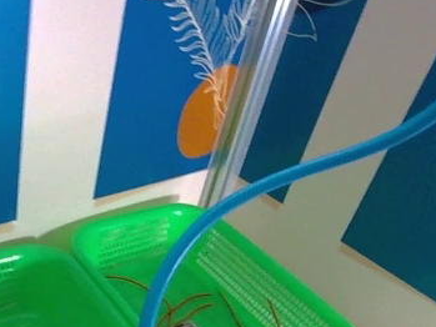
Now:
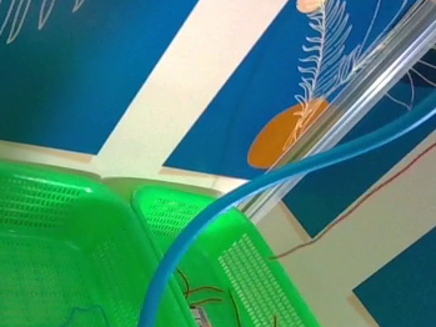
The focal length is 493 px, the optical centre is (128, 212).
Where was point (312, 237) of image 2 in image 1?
[282, 202]
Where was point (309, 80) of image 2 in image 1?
[200, 55]
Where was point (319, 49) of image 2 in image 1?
[192, 22]
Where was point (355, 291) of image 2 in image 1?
[343, 240]
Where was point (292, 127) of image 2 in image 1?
[212, 104]
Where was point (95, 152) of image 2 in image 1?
[13, 218]
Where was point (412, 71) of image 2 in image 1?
[302, 0]
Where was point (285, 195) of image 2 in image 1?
[240, 170]
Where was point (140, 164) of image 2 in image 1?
[69, 207]
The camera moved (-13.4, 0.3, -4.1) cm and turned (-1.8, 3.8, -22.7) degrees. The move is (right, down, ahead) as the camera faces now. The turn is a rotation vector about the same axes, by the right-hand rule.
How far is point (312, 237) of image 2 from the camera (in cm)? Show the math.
Same point in image 1: (282, 202)
Lens distortion: small
With the camera's turn undone = (282, 202) rotated by (1.8, -3.8, 22.7) degrees = (243, 240)
Shift in x = 243 - 312 = -69 px
Pixels from centre = 243 - 128 = 115 px
Depth = (focal length * move right - pixels from centre * move ahead) / shift = (493 * (-13.4) - 115 * (-4.1)) / (-69) = (-6606.2 - (-471.5)) / (-69) = -6134.7 / (-69) = 88.9 cm
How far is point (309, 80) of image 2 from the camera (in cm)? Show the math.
Same point in image 1: (200, 55)
Lens distortion: small
With the camera's turn undone = (200, 55) rotated by (1.8, -3.8, 22.7) degrees = (226, 74)
Shift in x = 226 - 309 = -83 px
Pixels from centre = 226 - 128 = 98 px
Depth = (focal length * move right - pixels from centre * move ahead) / shift = (493 * (-13.4) - 98 * (-4.1)) / (-83) = (-6606.2 - (-401.8)) / (-83) = -6204.4 / (-83) = 74.8 cm
